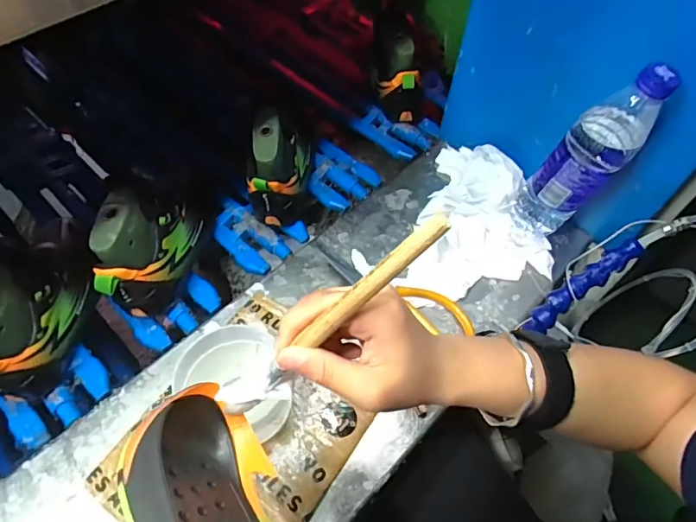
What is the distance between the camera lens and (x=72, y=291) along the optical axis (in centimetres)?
53.0

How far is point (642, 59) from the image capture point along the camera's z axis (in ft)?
1.50

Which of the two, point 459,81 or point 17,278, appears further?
point 459,81

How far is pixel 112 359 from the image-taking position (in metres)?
0.80

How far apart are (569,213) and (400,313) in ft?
1.25

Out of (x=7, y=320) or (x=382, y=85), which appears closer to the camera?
(x=7, y=320)

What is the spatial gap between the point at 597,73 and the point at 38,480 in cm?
65.5

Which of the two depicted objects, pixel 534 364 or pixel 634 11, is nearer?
pixel 534 364

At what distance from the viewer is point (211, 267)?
746 mm

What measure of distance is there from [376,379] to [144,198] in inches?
14.98

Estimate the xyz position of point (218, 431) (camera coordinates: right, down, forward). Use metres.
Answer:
(-0.084, 0.110, 0.315)

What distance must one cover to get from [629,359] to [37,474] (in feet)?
1.61

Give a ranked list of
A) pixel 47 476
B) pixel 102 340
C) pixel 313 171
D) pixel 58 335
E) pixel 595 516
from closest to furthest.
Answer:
pixel 47 476
pixel 58 335
pixel 313 171
pixel 102 340
pixel 595 516

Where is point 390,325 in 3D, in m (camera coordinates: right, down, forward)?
(0.023, 0.034, 0.259)

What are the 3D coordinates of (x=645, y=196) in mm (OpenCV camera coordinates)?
(328, -71, 540)

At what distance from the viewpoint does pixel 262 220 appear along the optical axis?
2.075 feet

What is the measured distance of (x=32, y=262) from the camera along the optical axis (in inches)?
18.96

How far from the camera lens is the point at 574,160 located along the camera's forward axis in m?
0.49

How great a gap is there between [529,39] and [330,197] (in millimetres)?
307

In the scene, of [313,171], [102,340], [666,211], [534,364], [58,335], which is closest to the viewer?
[534,364]

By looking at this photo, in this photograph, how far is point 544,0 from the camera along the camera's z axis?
486mm

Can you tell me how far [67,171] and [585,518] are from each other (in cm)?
107.3

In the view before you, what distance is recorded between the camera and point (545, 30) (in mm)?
504
